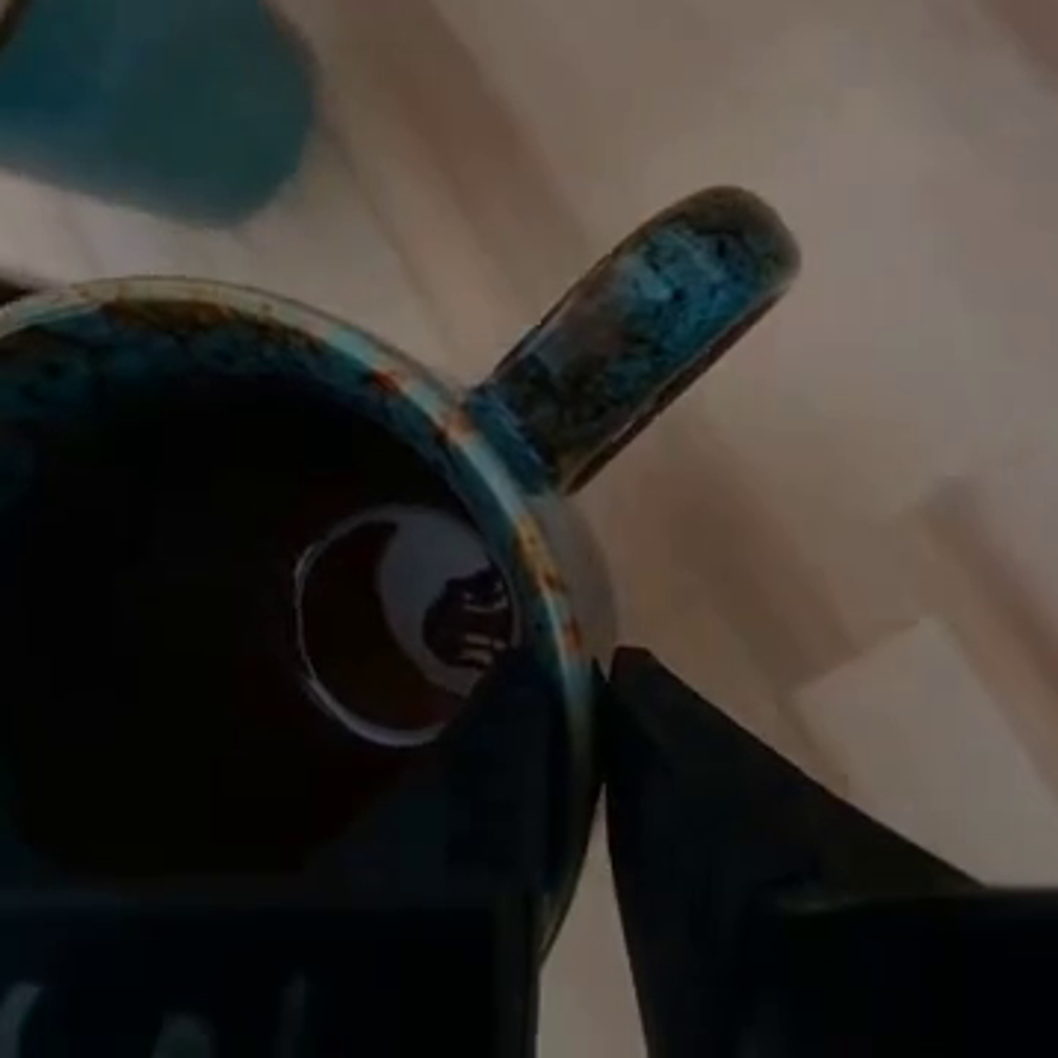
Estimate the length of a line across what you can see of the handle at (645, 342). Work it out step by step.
Real size: about 1.6 cm
Endpoints: (583, 276), (686, 386)
Apparent size = sqrt((686 - 583)^2 + (386 - 276)^2) = 151 px
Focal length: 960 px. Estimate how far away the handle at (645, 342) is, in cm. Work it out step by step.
Distance from the camera = focal length * real size / apparent size = 960 * 1.6 / 151 = 10.2 cm
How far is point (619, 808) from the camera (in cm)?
9.1
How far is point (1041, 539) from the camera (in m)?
0.23
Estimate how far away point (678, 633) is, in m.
0.26
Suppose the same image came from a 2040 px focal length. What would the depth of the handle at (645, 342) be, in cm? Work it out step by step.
Distance from the camera = focal length * real size / apparent size = 2040 * 1.6 / 151 = 21.6 cm
